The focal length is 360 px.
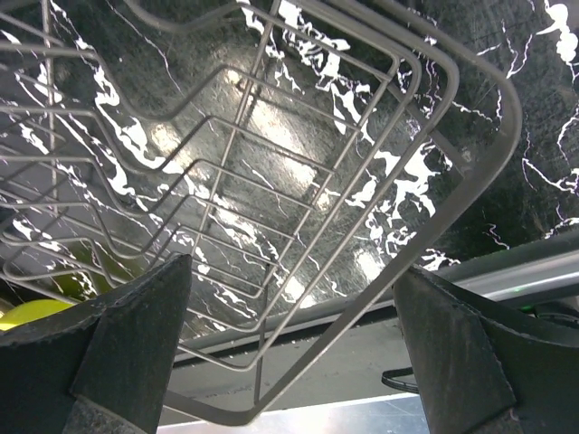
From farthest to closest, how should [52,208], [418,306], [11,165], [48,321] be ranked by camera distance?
[52,208]
[11,165]
[418,306]
[48,321]

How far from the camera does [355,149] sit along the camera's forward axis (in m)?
0.223

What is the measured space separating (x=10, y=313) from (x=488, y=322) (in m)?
0.409

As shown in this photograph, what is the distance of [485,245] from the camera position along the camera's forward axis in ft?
0.823

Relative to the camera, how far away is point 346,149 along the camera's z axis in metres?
0.224

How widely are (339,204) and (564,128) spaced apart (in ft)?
0.433

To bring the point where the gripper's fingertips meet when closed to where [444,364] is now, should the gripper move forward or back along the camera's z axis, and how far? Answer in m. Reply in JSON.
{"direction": "back", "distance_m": 0.050}

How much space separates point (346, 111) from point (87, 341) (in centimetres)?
17.8

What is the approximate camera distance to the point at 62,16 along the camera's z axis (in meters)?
0.202

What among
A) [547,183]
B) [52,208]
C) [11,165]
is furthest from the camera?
[52,208]

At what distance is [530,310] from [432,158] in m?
0.151

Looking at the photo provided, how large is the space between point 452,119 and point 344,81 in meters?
0.066

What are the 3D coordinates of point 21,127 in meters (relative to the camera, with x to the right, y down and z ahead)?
(-0.198, -0.068, 0.256)

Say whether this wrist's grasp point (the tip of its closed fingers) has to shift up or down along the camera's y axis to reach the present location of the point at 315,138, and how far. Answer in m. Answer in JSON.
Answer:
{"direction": "up", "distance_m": 0.071}

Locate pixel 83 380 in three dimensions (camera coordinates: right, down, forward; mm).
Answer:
(-45, 34, 75)

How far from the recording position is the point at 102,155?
0.850 ft

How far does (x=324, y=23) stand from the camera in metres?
0.183

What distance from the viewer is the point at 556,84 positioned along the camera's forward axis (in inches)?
7.15

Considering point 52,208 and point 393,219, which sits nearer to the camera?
point 393,219

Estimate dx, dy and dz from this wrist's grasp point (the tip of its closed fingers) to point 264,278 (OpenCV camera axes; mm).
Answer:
(-23, 31, 161)

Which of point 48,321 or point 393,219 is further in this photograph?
point 393,219

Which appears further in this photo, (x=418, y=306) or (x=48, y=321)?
(x=418, y=306)

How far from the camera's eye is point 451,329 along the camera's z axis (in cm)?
9.4

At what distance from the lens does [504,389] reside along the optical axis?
71mm

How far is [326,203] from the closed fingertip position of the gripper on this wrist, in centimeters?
11.0

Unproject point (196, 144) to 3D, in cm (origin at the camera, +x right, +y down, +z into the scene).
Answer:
(-6.5, -5.2, 24.0)

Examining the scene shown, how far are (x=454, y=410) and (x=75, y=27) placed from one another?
261 millimetres
